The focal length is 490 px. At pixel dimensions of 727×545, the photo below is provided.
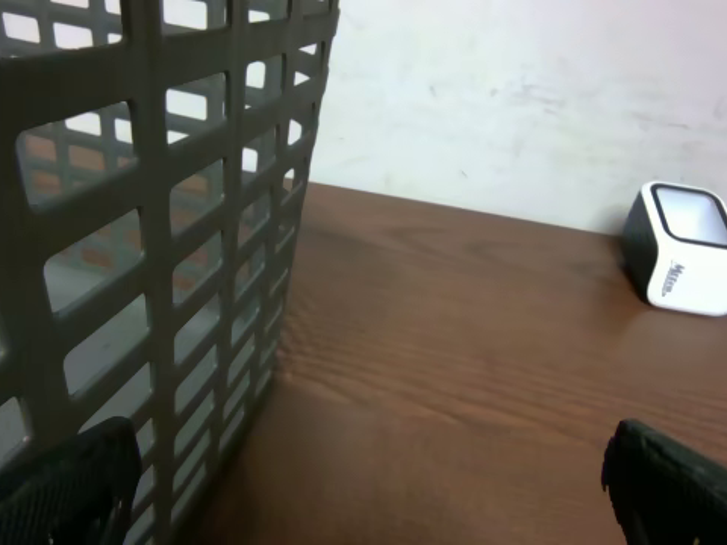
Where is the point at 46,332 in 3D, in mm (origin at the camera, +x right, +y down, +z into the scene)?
(-63, 12, 97)

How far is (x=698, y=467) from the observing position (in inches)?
2.80

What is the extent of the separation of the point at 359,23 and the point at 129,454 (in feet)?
1.70

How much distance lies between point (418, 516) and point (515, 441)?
0.287ft

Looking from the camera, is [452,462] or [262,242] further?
[452,462]

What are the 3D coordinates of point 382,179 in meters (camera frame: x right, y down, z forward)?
(0.023, -0.113, 0.601)

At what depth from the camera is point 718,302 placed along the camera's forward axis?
0.45 meters

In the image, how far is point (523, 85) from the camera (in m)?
0.53

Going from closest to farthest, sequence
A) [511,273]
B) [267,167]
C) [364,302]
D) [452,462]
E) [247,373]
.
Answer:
[267,167] → [247,373] → [452,462] → [364,302] → [511,273]

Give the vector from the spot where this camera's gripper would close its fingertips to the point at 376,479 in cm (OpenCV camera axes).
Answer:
(0.7, 8.2, 18.0)

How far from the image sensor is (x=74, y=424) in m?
0.11

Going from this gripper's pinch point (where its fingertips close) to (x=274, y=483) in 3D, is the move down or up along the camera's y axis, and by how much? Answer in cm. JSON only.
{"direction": "down", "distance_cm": 8.0}

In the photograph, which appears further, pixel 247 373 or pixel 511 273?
pixel 511 273

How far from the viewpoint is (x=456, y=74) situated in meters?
0.53

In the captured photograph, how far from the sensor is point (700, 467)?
7.1 cm

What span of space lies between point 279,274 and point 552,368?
0.23m

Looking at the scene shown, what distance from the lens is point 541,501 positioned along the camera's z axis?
275 millimetres

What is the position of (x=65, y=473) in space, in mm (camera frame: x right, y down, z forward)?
(-47, 32, 77)

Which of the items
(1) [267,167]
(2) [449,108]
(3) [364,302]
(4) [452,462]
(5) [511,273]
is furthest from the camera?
(2) [449,108]

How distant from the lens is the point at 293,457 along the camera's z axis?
0.28m

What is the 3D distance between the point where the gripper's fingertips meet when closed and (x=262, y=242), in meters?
0.13

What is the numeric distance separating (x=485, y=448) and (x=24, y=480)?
27.4 centimetres

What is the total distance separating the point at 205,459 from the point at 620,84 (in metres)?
0.53

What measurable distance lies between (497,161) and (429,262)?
0.17 m

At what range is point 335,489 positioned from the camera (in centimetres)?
26.7

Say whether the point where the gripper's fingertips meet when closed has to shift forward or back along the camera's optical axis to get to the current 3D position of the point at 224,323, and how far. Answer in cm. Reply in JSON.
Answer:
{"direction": "forward", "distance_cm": 9.9}
